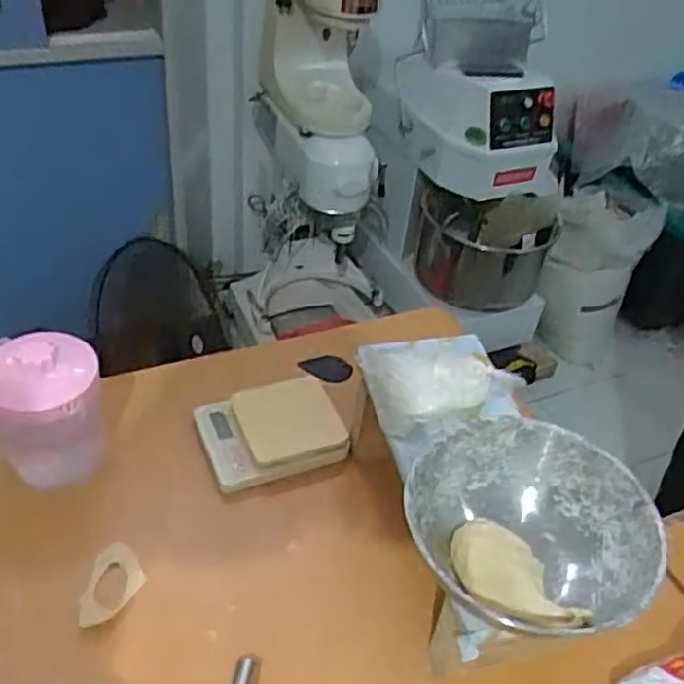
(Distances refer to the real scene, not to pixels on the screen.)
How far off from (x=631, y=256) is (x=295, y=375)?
1453 mm

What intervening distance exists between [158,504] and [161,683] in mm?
209

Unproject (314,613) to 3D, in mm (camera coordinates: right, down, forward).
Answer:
(-29, 291, 792)

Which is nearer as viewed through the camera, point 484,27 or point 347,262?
point 484,27

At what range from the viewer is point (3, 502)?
33.42 inches

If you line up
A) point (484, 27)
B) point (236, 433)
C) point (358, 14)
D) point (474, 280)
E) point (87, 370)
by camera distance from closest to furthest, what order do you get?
point (87, 370), point (236, 433), point (358, 14), point (484, 27), point (474, 280)

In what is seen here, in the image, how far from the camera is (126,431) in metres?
0.94

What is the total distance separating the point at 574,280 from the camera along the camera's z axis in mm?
2201

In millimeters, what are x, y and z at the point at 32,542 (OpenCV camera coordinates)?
(-342, 222, 819)

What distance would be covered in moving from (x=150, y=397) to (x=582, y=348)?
1.59 m

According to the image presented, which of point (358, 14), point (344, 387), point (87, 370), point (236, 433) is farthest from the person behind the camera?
point (358, 14)

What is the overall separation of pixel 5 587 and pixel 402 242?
147.9cm

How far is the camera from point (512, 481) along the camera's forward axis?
739 mm

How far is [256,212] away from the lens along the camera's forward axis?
186.3cm

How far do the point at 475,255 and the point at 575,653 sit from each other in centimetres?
135.3

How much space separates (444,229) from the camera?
6.544ft

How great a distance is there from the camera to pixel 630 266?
7.078 ft

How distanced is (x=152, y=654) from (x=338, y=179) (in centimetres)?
118.0

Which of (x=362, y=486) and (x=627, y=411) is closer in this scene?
(x=362, y=486)

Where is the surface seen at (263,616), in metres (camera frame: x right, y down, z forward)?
(-0.083, 0.290, 0.782)

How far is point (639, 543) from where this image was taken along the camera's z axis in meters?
0.66

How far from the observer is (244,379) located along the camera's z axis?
40.52 inches

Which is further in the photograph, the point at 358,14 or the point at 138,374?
the point at 358,14
